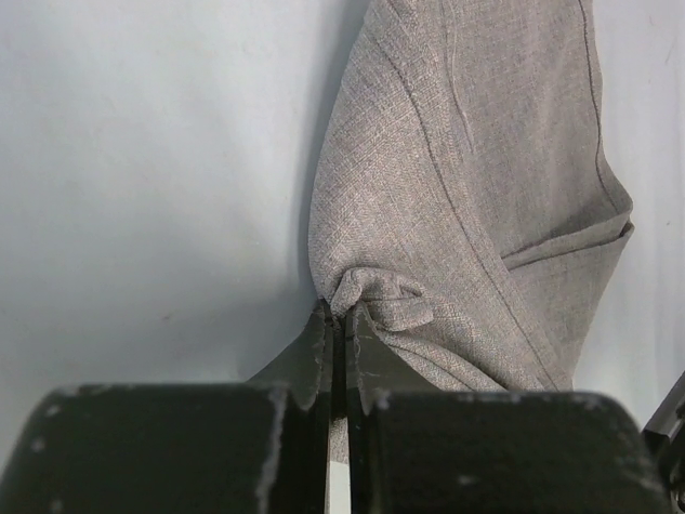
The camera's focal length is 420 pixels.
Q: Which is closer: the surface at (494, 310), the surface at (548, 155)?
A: the surface at (494, 310)
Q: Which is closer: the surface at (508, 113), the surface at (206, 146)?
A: the surface at (206, 146)
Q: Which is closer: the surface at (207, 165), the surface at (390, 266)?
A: the surface at (207, 165)
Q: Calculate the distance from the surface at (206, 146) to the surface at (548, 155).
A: ~18.7 centimetres
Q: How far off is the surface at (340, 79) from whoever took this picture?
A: ~15.8 centimetres
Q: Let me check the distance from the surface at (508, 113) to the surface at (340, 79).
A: ~9.6 centimetres
